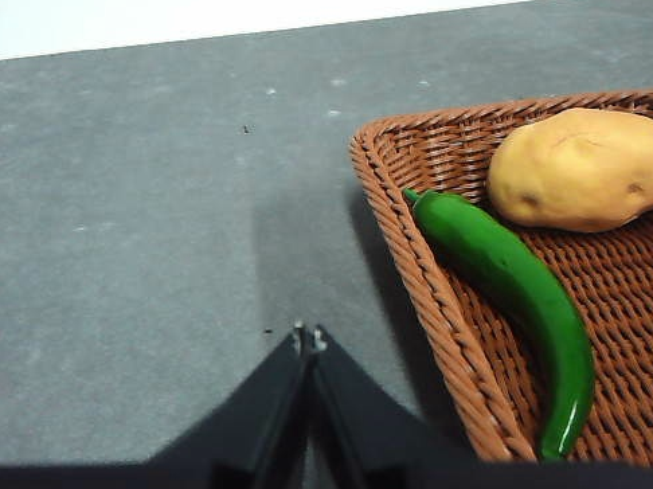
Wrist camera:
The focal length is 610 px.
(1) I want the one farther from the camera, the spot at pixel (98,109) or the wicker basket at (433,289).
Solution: The spot at pixel (98,109)
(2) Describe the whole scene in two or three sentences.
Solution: A brown woven basket sits on a grey surface at the right side of the view, holding a long green pepper and a yellowish-tan potato. The dark tips of a gripper reach in from the bottom, and the rest of the grey surface is mostly empty.
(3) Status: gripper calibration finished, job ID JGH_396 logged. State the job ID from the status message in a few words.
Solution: The job ID is JGH_396.
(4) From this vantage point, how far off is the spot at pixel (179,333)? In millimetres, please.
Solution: 310 millimeters
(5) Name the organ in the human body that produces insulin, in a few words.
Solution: The pancreas.
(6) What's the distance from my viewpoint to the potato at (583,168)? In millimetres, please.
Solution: 301 millimeters
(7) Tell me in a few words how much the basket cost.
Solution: Can't tell from the photo.
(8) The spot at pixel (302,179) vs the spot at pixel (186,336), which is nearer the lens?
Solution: The spot at pixel (186,336)
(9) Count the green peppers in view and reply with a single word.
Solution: One
